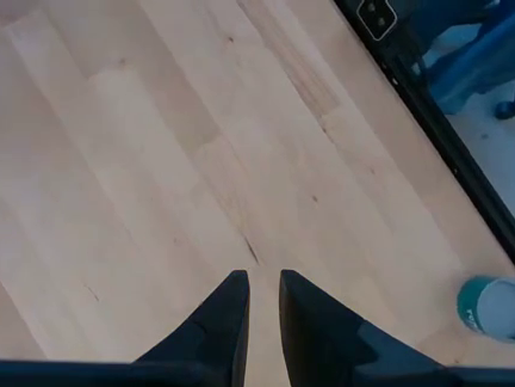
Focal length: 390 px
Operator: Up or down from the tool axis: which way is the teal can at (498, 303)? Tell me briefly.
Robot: It's down in the gripper's frame.
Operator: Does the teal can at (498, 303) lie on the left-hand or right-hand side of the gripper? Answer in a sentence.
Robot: Aligning the TCP with the teal can at (498, 303) requires a shift to the right.
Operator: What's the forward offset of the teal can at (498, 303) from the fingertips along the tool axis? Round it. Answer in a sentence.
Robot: Along the gripper's pointing direction, the teal can at (498, 303) lies ahead of the fingertips by 24 centimeters.
